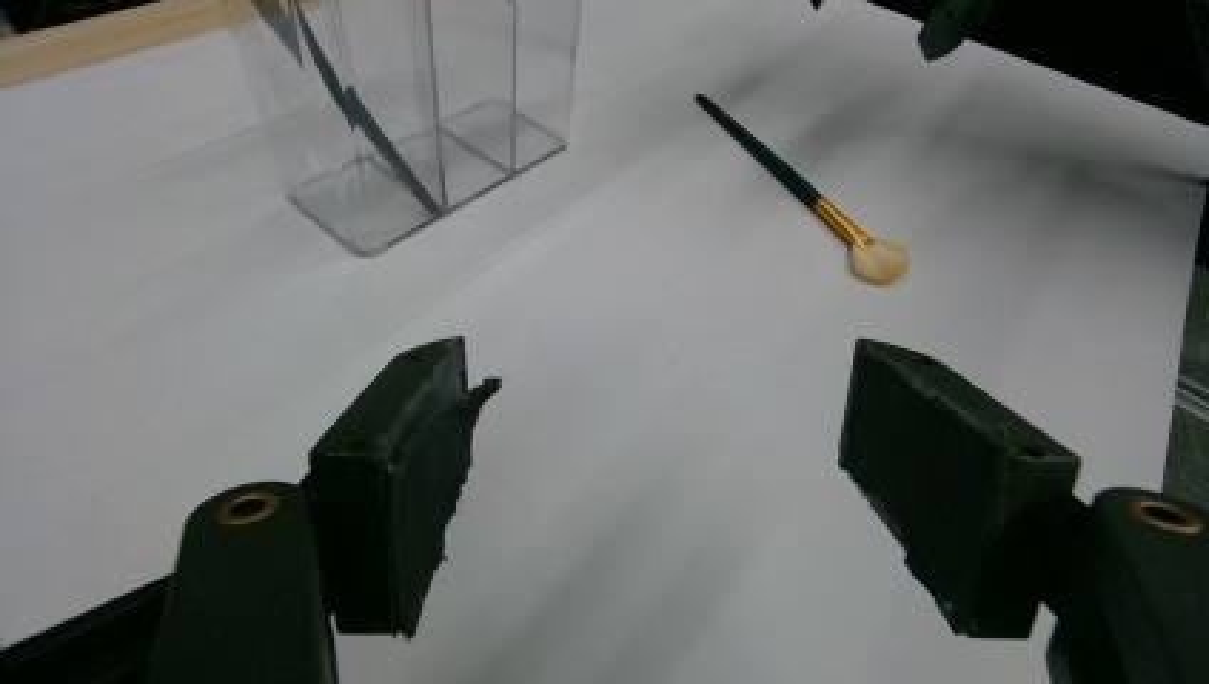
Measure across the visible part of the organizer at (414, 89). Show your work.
Real size ≈ 13.2 cm
Opposite edges: (263, 126), (566, 126)
Size in the image = 566 - 263 = 303 px
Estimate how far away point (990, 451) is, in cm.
6.9
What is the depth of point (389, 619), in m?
0.071
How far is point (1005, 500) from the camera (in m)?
0.068
